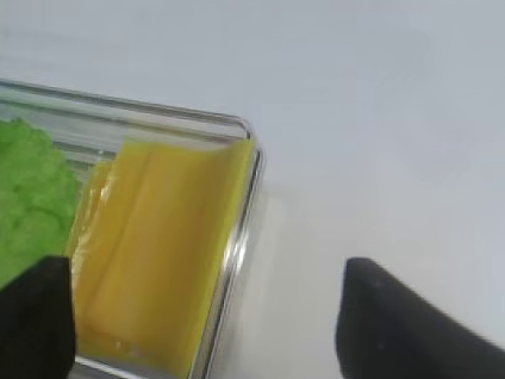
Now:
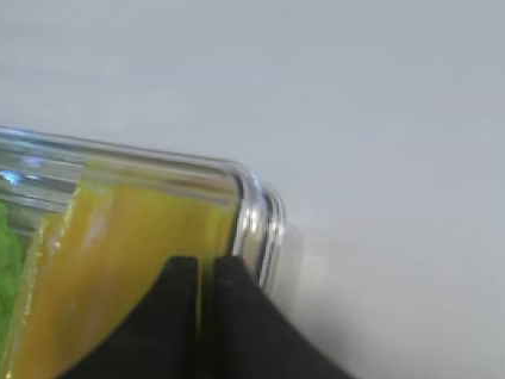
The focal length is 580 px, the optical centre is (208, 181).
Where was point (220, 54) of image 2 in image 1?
[218, 67]
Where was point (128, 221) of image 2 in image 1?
[161, 165]
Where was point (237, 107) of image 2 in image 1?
[229, 103]
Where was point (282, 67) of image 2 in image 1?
[261, 79]
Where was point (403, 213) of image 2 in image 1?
[335, 175]
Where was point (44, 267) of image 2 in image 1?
[98, 196]
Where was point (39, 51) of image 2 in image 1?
[79, 55]
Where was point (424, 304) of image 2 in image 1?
[346, 230]
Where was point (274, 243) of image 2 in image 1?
[252, 192]
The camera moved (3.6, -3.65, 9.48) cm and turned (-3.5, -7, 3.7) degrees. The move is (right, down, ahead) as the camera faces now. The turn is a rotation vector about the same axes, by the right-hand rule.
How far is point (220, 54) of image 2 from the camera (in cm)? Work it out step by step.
Match in image 1: (218, 67)
Lens distortion: small
Without the rotation = (218, 67) rotated by (3.5, 7, -3.7) degrees = (281, 26)
Shift in x = 281 - 220 = 61 px
Pixels from centre = 281 - 208 = 73 px
Depth = (focal length * move right - pixels from centre * move ahead) / shift = (580 * 3.6 - 73 * 9.48) / 61 = (2088 - 692.04) / 61 = 1395.96 / 61 = 22.9 cm
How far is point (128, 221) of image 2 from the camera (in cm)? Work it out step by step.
Match in image 1: (161, 165)
Lens distortion: small
Without the rotation = (161, 165) rotated by (3.5, 7, -3.7) degrees = (230, 130)
Shift in x = 230 - 128 = 102 px
Pixels from centre = 230 - 208 = 22 px
Depth = (focal length * move right - pixels from centre * move ahead) / shift = (580 * 3.6 - 22 * 9.48) / 102 = (2088 - 208.56) / 102 = 1879.44 / 102 = 18.4 cm
